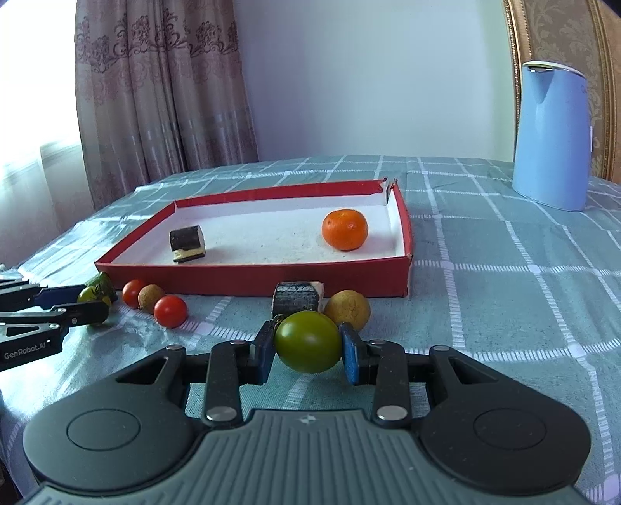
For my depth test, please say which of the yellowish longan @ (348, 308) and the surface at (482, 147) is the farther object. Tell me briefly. I'd go with the surface at (482, 147).
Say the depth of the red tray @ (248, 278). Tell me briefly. 22.1 centimetres.
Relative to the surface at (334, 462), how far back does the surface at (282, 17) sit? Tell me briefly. Around 94.4 centimetres deeper.
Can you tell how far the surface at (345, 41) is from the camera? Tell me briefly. Its depth is about 93.8 centimetres.
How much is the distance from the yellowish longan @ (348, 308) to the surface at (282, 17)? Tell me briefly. About 141.0 centimetres apart.
